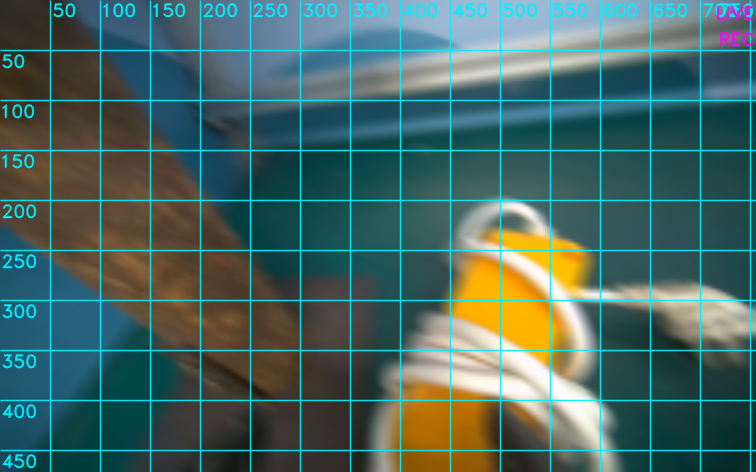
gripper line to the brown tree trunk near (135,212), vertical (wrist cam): 0.061 m up
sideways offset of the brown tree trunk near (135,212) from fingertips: 0.078 m left
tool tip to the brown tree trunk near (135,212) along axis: 0.021 m
